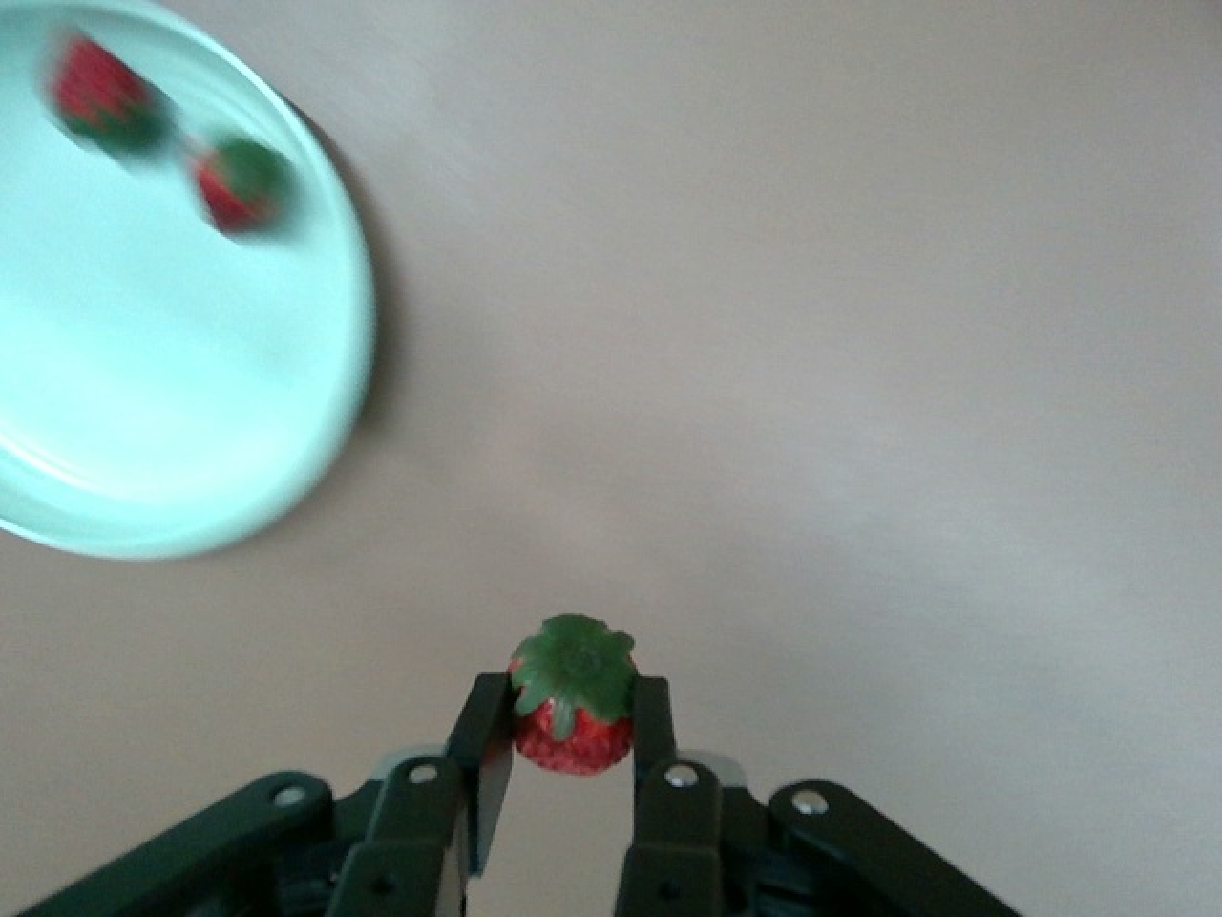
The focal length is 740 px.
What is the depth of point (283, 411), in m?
0.289
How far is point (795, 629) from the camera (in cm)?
32.8
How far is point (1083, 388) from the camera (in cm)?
30.7
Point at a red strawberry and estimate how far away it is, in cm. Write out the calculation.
Position in the image: (104, 104)
Edge pixels: (82, 134), (127, 66)
Apparent span = sqrt((127 - 82)**2 + (134 - 66)**2) = 82 px
Real span ~ 2.9 cm
Depth = focal length * real span / apparent span = 740 * 2.9 / 82 = 26.2 cm
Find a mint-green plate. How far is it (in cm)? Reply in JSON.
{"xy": [184, 363], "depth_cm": 28.8}
